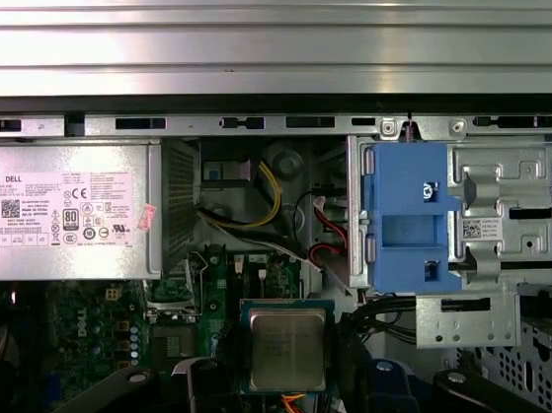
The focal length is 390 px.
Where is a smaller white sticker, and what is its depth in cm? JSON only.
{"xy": [483, 229], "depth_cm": 22.0}
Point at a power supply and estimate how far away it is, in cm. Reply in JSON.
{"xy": [59, 210], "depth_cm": 22.0}
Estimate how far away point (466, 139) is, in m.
0.22
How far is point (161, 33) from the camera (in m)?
0.20
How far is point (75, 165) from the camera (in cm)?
22.0
